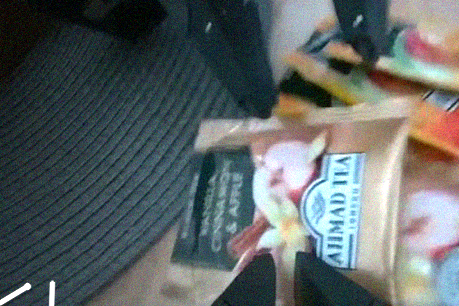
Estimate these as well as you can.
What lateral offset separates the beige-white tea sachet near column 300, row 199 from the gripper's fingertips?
right 0.5 cm
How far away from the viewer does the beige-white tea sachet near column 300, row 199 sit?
10.7 cm
